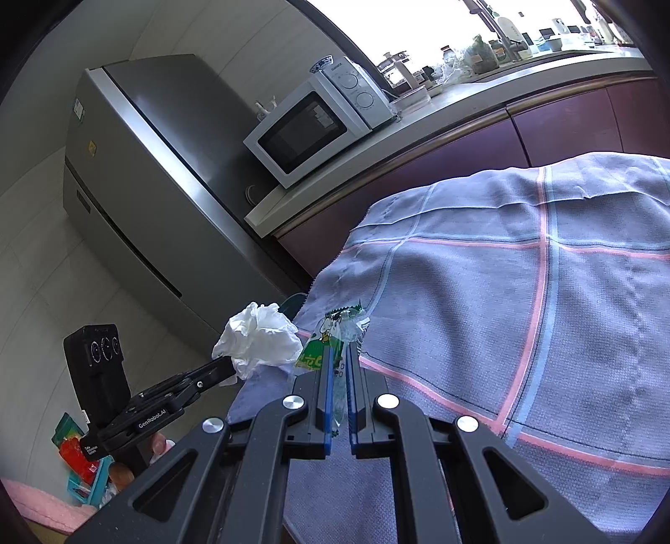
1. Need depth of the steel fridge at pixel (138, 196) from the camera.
61.0 cm.
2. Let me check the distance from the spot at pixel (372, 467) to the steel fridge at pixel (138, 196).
92.0 cm.
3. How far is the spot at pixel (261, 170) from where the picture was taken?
85.6 cm.
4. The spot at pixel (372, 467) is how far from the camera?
13.6 cm.
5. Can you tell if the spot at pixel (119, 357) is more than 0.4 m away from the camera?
No.
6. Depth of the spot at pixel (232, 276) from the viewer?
76.4 cm.
